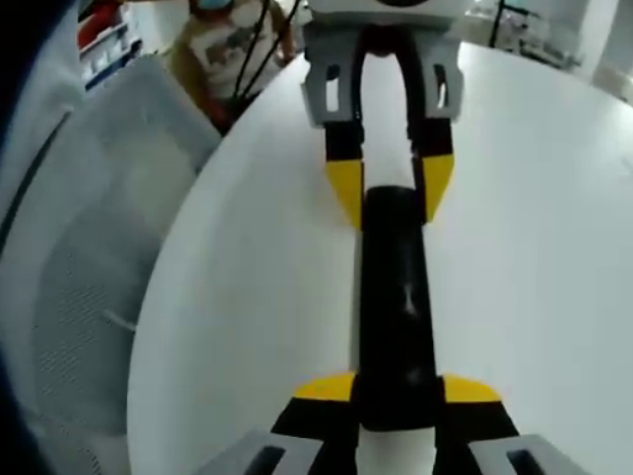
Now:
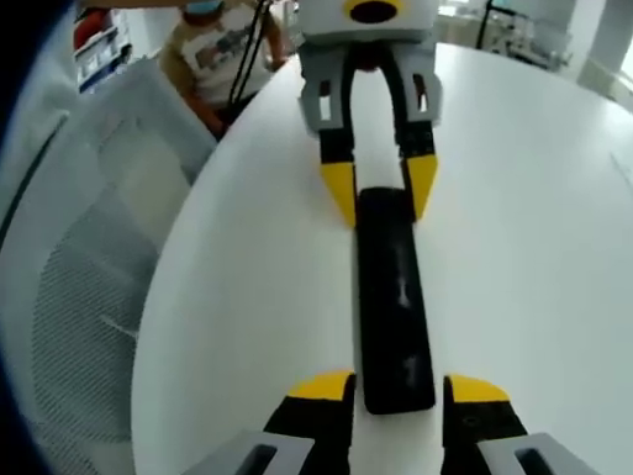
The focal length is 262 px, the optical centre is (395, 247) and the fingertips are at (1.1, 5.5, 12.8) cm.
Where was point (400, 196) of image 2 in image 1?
[410, 196]
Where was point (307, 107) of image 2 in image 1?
[312, 95]
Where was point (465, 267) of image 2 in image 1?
[476, 272]
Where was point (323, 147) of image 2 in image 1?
[328, 141]
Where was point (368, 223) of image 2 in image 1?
[374, 224]
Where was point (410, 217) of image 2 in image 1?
[420, 219]
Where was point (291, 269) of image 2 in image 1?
[292, 271]
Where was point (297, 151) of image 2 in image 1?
[305, 148]
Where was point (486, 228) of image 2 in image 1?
[499, 232]
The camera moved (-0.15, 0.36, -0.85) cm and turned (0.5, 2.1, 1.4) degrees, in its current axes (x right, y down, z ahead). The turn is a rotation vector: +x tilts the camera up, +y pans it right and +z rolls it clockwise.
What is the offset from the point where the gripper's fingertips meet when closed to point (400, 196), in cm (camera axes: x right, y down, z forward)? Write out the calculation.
In image 1: (410, 196)
Lens distortion: small
With the camera's turn undone = (410, 196) rotated by (-0.5, -2.1, -1.4) degrees = (399, 198)
Parallax in y = 198 - 196 = 2 px, too small to triangulate
Depth by eye ~ 19.1 cm
Right of the camera = (x - centre x) * depth / focal length = (400 - 395) * 19.1 / 262 = 0.4 cm
Down from the camera = (y - centre y) * depth / focal length = (196 - 247) * 19.1 / 262 = -3.7 cm
From the fingertips = (right, down, depth) - fingertips = (0.4, -3.7, 19.1) - (1.1, 5.5, 12.8) = (-0.7, -9.2, 6.3) cm
Between the fingers? no
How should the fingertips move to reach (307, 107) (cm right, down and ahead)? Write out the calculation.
In image 1: (312, 95)
Lens distortion: too large to triangulate
Depth by eye ~ 14.2 cm
Right of the camera ~ -5.5 cm
Down from the camera ~ -8.9 cm
From the fingertips = (right, down, depth) - fingertips = (-5.5, -8.9, 14.2) - (1.1, 5.5, 12.8) = (-6.6, -14.4, 1.4) cm
Between the fingers? no
